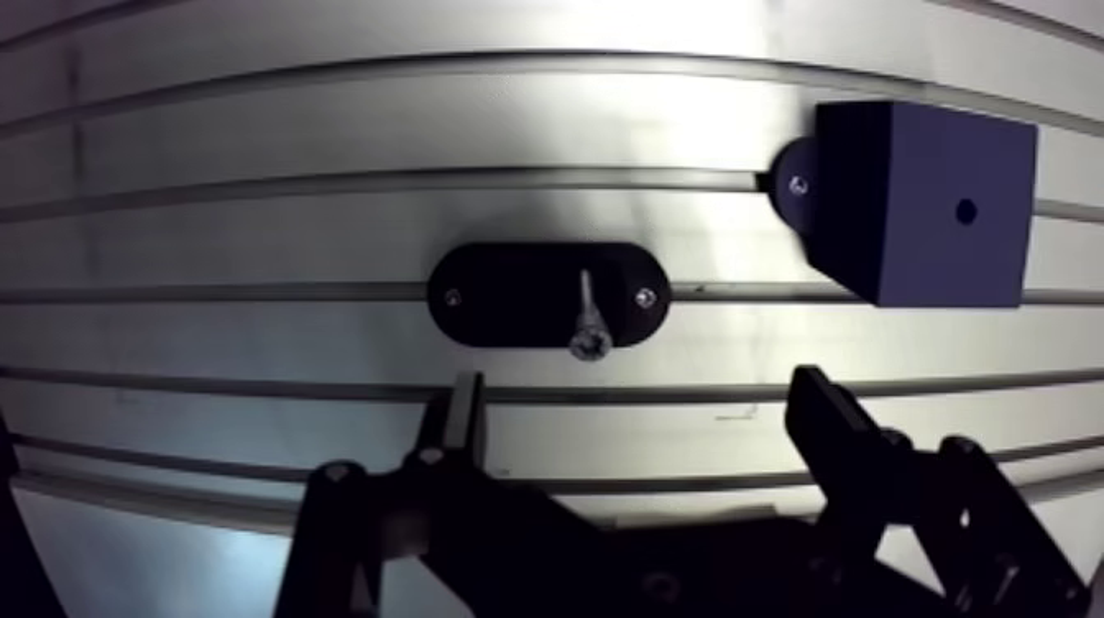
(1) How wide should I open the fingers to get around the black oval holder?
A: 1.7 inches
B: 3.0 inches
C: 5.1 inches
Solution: A
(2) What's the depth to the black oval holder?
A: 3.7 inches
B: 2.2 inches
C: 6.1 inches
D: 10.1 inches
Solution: D
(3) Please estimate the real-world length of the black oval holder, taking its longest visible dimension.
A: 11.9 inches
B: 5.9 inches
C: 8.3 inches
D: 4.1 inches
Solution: D
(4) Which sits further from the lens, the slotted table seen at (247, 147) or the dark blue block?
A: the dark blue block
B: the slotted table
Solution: B
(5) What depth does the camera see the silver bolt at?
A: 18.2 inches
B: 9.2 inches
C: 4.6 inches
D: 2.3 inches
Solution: B
